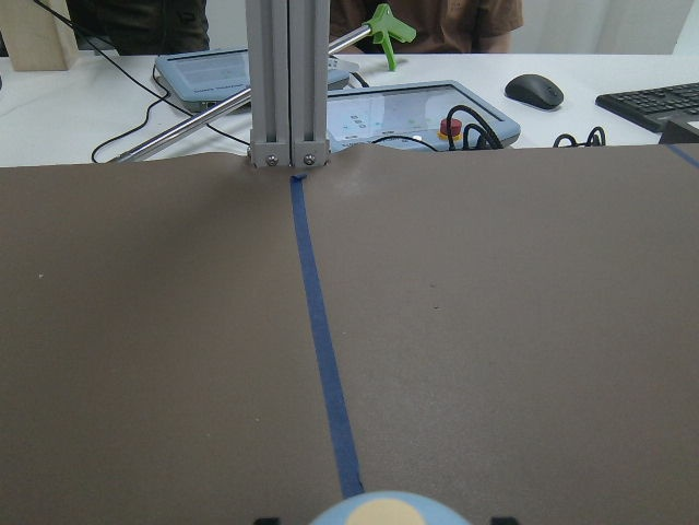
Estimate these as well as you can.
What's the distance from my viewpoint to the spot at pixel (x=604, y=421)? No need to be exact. Approximately 0.26m.
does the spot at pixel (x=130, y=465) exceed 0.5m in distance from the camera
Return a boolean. False
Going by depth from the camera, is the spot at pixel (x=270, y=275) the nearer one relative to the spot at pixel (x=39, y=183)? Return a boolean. True
